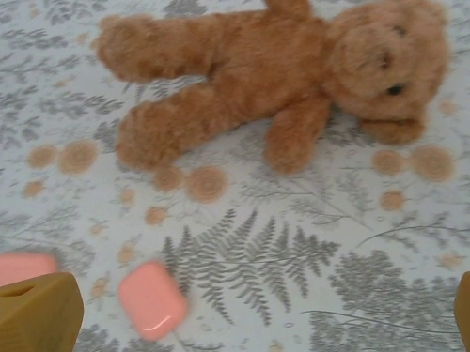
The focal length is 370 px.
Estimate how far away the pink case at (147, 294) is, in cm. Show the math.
Real size ≈ 5.8 cm
Endpoints: (132, 271), (171, 330)
Size in pixels = √((171 - 132)² + (330 - 271)²) = 71 px
Distance = focal length × real size / size in pixels = 370 × 5.8 / 71 = 30.2 cm
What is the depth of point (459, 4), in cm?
43.9
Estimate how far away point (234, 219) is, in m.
0.34
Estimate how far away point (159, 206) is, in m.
0.36
